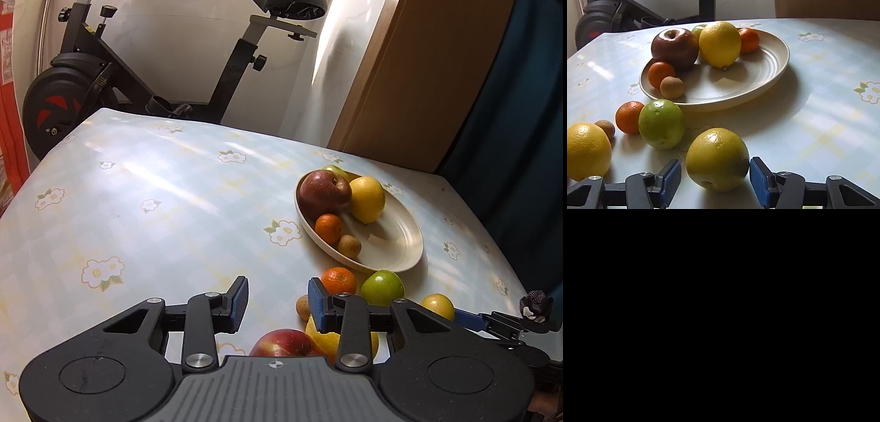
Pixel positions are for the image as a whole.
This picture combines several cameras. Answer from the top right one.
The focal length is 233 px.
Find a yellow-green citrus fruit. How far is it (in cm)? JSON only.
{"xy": [716, 158], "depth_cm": 13.2}
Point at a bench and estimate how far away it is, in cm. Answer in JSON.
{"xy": [864, 127], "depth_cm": 18.7}
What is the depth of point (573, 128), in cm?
19.4
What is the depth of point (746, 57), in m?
0.317
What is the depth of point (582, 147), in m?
0.179
